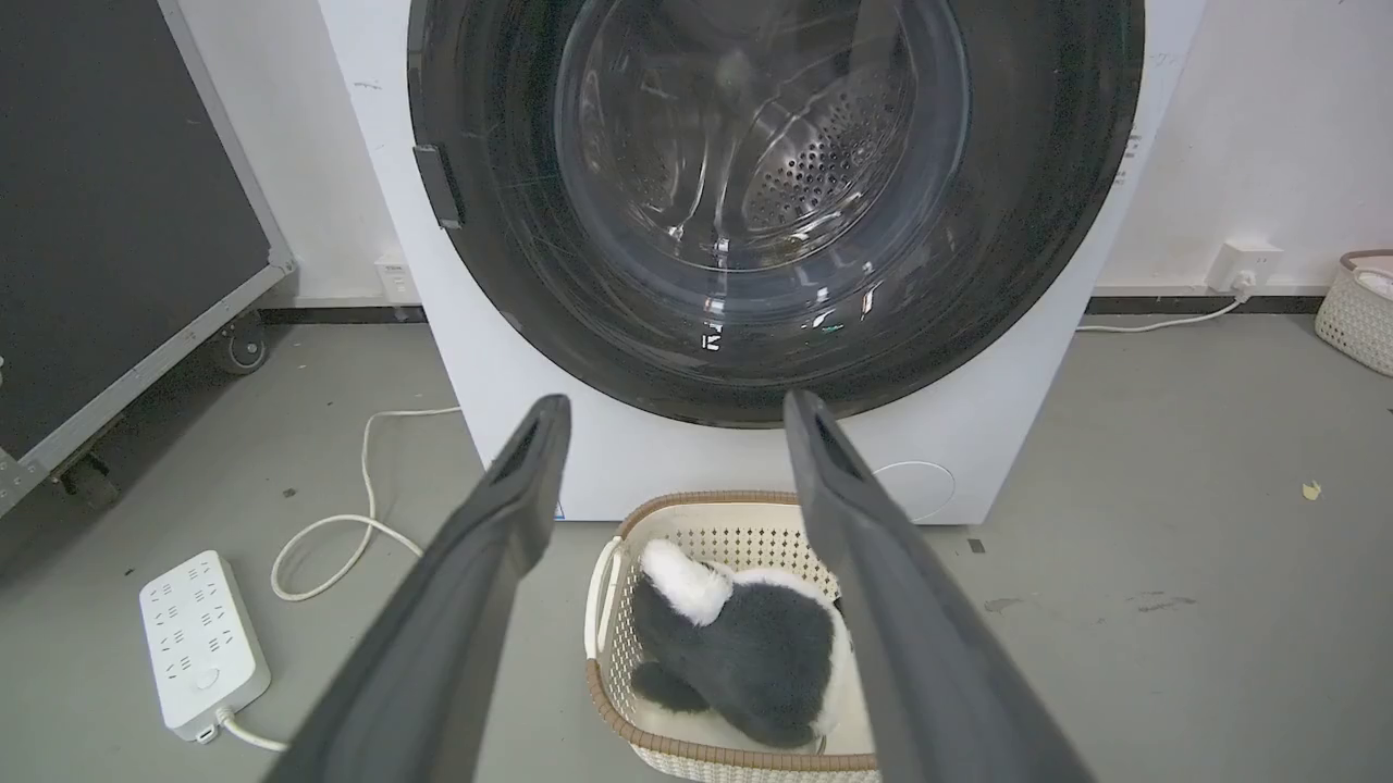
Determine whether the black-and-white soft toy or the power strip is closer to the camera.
The black-and-white soft toy, by the look of it.
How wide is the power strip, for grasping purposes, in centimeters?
That'd be about 11.0 centimetres.
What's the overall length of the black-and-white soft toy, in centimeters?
Estimated 20.7 centimetres.
